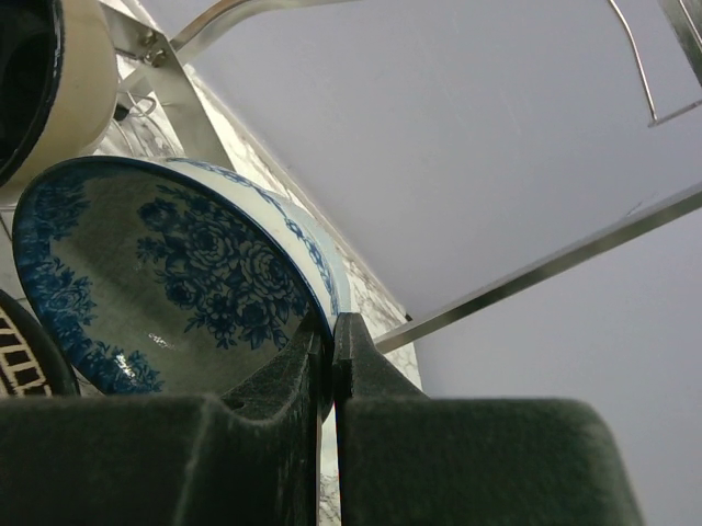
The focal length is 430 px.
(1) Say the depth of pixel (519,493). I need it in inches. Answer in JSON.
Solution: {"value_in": 1.2}
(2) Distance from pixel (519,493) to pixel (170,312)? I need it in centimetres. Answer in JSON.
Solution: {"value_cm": 17.4}
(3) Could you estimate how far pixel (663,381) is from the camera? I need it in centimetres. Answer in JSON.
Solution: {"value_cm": 54.3}
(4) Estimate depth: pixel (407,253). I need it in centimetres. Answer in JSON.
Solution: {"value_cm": 72.9}
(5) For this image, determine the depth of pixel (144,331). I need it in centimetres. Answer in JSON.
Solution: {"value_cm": 17.8}
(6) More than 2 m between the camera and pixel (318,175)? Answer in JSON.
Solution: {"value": false}
